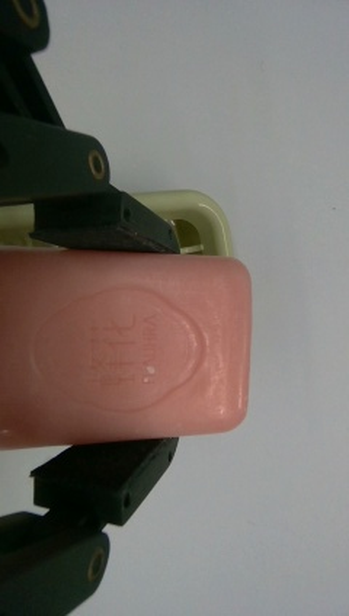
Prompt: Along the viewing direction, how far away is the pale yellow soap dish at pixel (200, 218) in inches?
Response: 5.6 inches.

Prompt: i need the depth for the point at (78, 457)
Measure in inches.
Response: 3.0 inches.

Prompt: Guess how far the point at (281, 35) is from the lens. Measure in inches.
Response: 7.3 inches.

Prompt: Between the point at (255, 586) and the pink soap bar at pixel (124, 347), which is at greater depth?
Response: The point at (255, 586).

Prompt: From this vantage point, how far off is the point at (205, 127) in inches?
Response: 6.7 inches.

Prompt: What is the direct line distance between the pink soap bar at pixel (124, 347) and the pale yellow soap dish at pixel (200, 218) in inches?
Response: 3.5 inches.

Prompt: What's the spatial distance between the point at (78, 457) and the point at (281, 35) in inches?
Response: 9.5 inches.

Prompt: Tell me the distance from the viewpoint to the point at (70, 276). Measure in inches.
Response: 2.8 inches.

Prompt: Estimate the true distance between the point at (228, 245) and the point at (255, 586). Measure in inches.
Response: 8.5 inches.

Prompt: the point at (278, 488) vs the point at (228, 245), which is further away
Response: The point at (278, 488).

